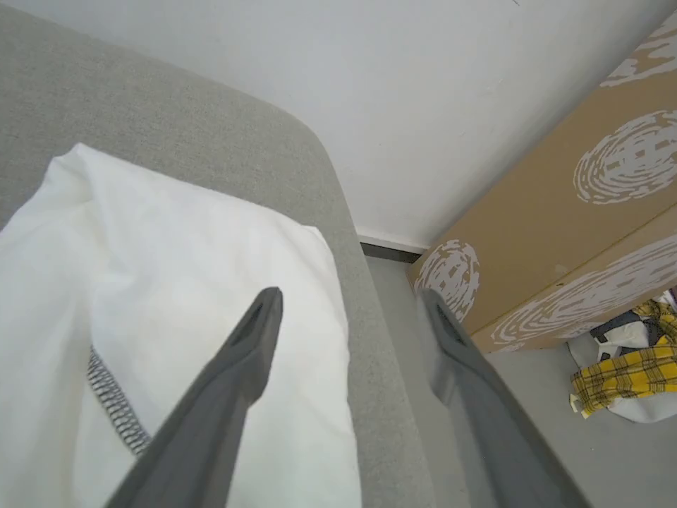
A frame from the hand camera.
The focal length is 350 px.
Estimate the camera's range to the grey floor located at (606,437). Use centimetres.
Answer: Looks like 83.0 centimetres.
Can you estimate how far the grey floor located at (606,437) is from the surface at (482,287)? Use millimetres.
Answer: approx 573 millimetres
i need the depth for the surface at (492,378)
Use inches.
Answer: The surface at (492,378) sits about 3.0 inches away.
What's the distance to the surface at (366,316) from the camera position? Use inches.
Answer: 10.4 inches, roughly.
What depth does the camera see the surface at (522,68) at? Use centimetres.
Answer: About 55.8 centimetres from the camera.
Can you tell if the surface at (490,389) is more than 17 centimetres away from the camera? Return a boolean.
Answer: False
